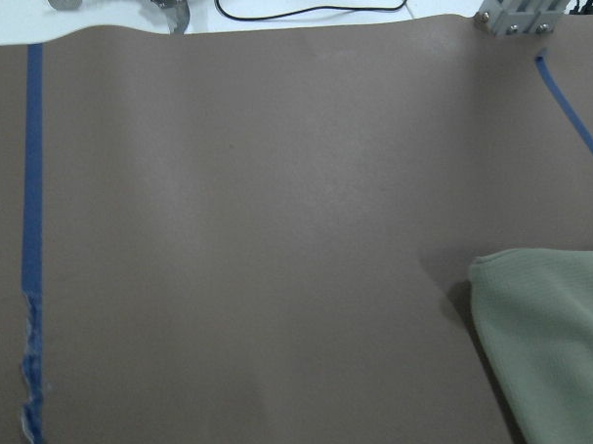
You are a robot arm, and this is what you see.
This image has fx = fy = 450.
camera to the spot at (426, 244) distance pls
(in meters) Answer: 0.288 metres
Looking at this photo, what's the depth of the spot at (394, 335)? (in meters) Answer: 0.255 metres
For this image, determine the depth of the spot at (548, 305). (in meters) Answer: 0.276 metres
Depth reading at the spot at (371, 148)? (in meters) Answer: 0.323 metres
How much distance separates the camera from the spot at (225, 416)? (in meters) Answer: 0.222 metres
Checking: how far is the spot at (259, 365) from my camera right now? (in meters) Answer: 0.237 metres
